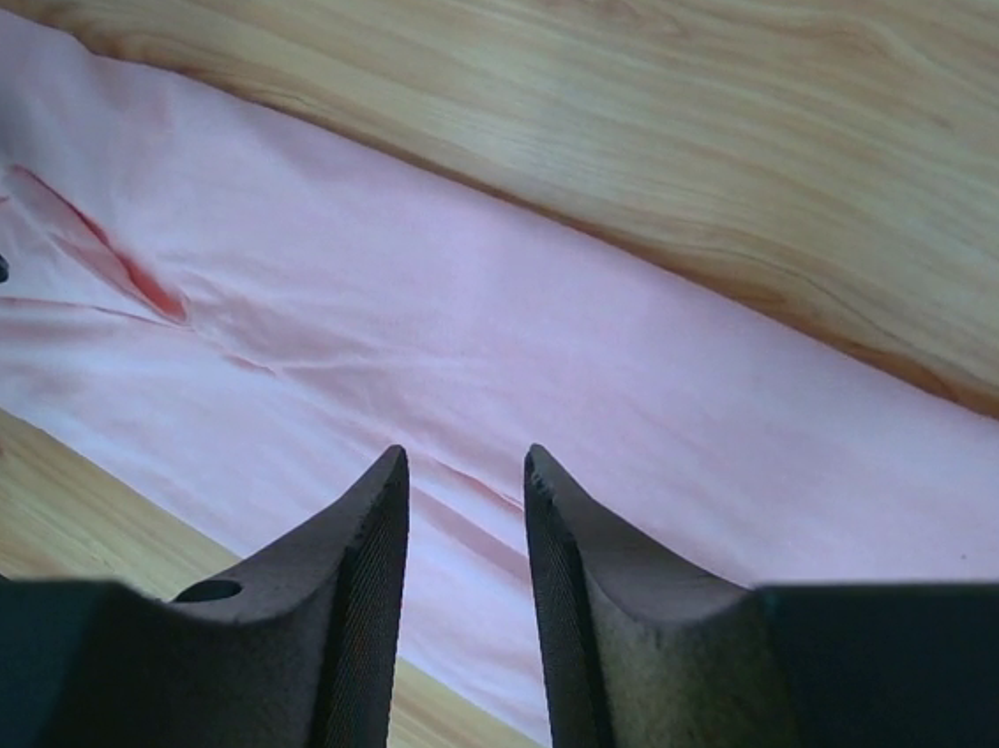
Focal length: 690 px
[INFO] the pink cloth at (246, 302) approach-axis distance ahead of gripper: 117 mm
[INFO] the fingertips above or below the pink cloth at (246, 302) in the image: below
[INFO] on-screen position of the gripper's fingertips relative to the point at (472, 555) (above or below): above
